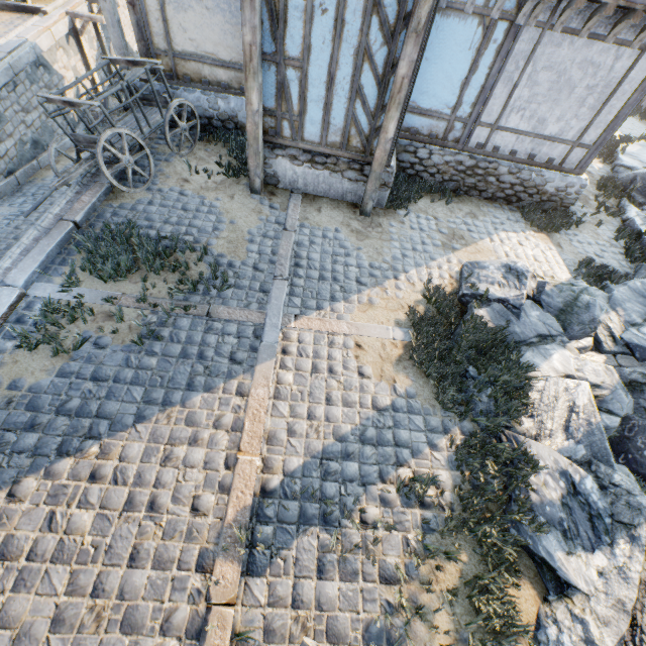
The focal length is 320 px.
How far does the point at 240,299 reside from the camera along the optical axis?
18.6 ft

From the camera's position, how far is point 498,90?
279 inches

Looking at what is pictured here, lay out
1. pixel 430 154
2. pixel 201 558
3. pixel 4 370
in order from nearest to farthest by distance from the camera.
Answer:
pixel 201 558 → pixel 4 370 → pixel 430 154

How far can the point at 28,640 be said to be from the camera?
298cm

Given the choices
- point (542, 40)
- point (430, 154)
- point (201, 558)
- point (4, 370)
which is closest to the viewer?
point (201, 558)

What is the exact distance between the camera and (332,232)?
7102 mm

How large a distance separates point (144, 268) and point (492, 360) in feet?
20.0

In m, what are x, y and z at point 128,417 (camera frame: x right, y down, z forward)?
(-2.56, 1.24, 4.25)

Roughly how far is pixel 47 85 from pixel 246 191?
10892 mm

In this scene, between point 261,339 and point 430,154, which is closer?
point 261,339

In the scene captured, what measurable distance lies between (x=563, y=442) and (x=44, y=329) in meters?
7.90

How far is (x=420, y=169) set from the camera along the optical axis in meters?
8.42

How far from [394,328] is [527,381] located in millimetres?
2216

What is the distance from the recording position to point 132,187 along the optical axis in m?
7.10

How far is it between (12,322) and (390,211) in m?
7.49

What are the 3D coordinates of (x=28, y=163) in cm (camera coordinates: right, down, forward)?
(-983, -534, 1079)

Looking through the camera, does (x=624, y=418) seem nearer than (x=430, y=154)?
Yes

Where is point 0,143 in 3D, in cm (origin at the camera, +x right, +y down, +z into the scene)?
(-962, -534, 963)

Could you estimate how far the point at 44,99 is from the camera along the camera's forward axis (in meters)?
6.39

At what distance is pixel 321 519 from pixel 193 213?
20.3ft

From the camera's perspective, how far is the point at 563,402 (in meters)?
4.95

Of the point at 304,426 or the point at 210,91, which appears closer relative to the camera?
the point at 304,426

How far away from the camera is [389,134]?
6152 millimetres
